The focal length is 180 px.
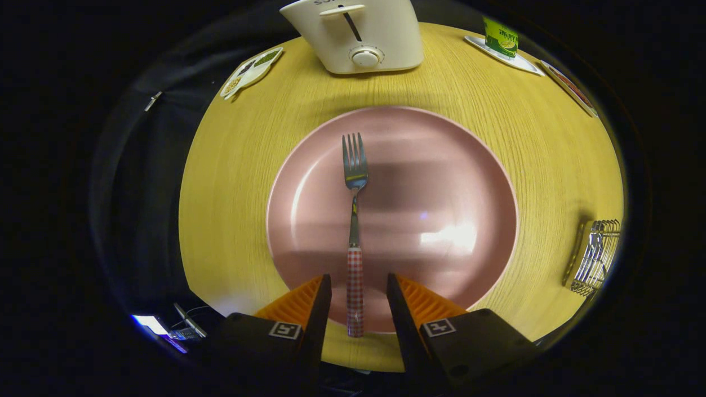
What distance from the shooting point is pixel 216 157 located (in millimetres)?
246

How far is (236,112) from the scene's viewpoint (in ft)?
0.841

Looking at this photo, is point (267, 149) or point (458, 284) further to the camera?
point (267, 149)

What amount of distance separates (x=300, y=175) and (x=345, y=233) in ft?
0.239

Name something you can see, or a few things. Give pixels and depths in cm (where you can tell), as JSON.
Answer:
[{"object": "round wooden table", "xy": [231, 194], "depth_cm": 21.6}, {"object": "cream toaster", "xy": [361, 33]}, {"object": "wire cutlery holder", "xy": [596, 257]}, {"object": "flat snack pack", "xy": [252, 71]}, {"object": "green packet", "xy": [499, 37]}, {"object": "fork", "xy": [354, 222], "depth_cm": 15.1}]

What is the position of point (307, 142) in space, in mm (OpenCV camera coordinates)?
(-41, -58, 156)

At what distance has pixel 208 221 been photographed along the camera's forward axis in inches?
9.08

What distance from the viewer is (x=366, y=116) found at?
0.148 metres

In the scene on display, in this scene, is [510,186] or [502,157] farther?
[502,157]

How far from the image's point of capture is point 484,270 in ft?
0.362

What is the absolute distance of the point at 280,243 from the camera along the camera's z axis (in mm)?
157

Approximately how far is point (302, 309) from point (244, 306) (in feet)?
0.680

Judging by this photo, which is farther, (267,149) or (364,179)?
(267,149)

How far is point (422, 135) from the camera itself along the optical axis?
0.477 ft

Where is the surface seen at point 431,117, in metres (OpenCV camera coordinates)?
(0.064, -0.078, 0.129)

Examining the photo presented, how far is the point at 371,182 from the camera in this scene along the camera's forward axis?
0.157m

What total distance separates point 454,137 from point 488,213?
77 mm

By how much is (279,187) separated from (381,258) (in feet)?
0.375
